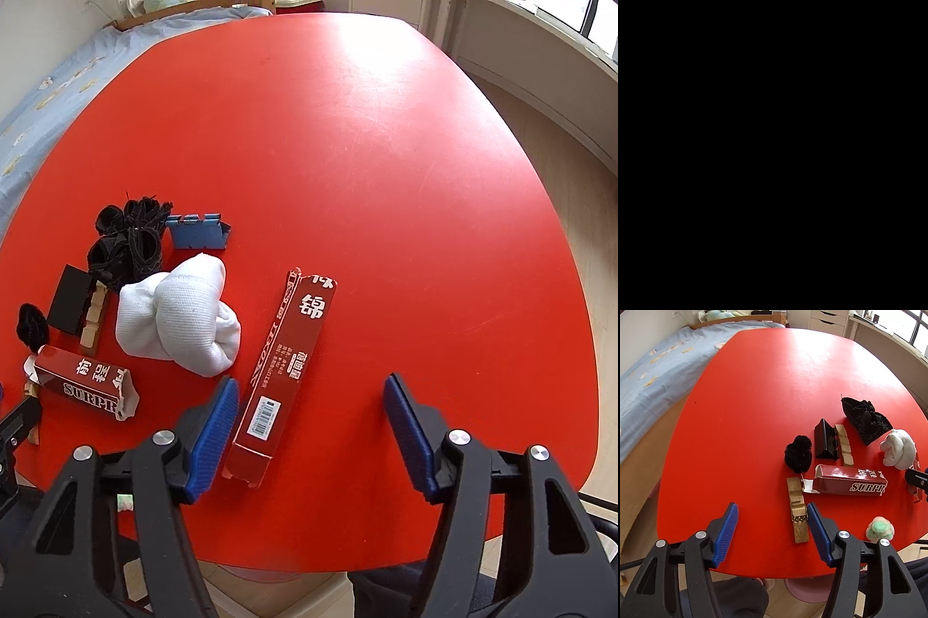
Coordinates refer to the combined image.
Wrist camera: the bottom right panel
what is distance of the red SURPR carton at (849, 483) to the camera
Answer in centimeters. Approximately 11.8cm.
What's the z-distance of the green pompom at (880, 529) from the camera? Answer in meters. It's 0.094m away.
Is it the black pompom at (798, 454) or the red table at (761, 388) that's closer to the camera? Pretty sure it's the black pompom.
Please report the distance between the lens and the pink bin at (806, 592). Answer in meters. 0.314m from the camera.
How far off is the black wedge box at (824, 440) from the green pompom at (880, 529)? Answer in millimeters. Best guess: 100mm.
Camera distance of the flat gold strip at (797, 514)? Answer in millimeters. The depth is 116mm.
